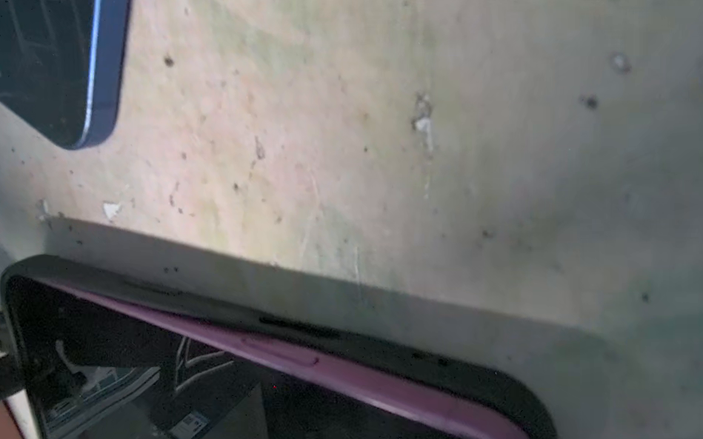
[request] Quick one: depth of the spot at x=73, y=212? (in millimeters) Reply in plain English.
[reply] The camera sees the spot at x=73, y=212 at a depth of 144 millimeters.
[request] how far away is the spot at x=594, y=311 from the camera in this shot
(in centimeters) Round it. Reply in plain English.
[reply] The spot at x=594, y=311 sits 8 centimeters from the camera.
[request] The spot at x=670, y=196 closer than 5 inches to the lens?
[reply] yes
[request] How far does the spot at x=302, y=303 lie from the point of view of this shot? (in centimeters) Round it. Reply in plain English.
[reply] The distance between the lens and the spot at x=302, y=303 is 11 centimeters.
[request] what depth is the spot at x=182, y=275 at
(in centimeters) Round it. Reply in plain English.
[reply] The spot at x=182, y=275 appears at a camera distance of 13 centimeters.
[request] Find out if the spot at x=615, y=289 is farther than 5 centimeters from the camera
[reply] yes
